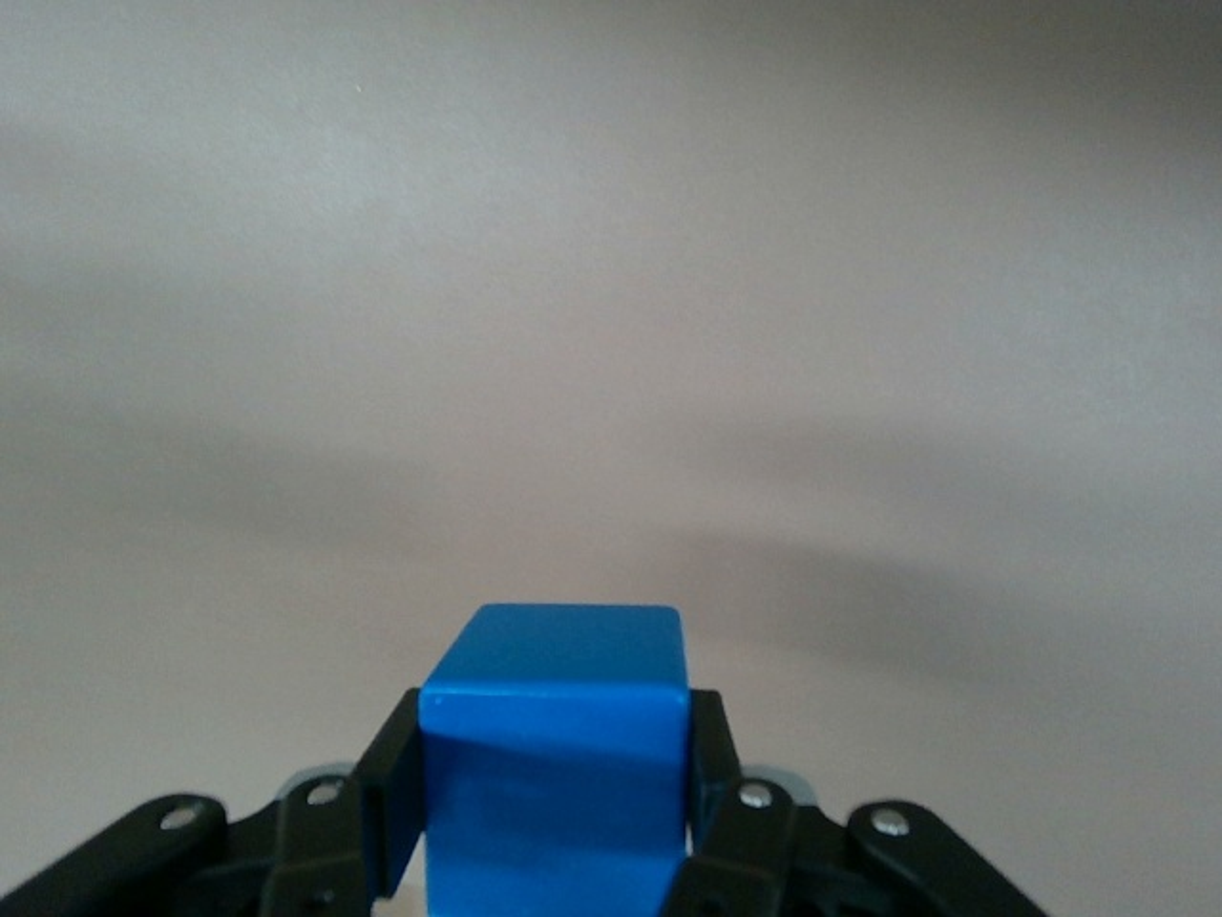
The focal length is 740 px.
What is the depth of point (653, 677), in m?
0.14
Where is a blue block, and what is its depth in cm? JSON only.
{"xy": [554, 705], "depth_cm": 13.4}
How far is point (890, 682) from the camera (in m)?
0.41
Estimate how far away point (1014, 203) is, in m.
0.35
